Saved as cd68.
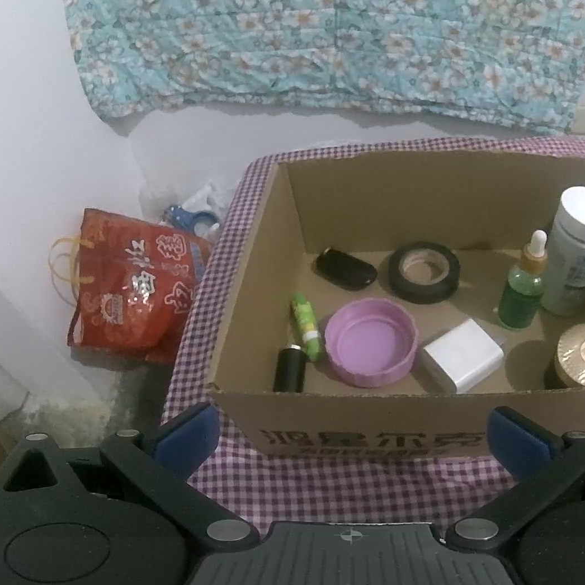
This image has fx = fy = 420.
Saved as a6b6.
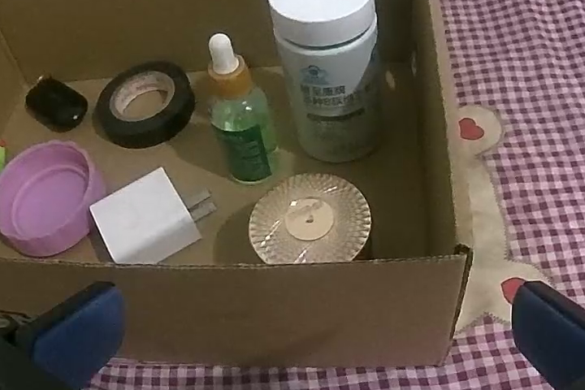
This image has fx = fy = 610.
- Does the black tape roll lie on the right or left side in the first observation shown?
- right
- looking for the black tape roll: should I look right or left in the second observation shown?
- left
